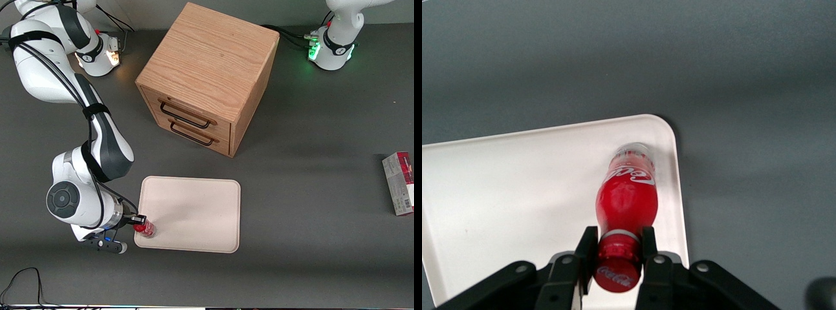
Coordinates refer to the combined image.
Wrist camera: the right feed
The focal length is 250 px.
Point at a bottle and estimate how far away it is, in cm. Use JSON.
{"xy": [627, 200], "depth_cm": 16.9}
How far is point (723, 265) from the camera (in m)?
0.320
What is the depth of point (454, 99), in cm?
31.9
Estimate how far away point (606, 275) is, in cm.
12.6
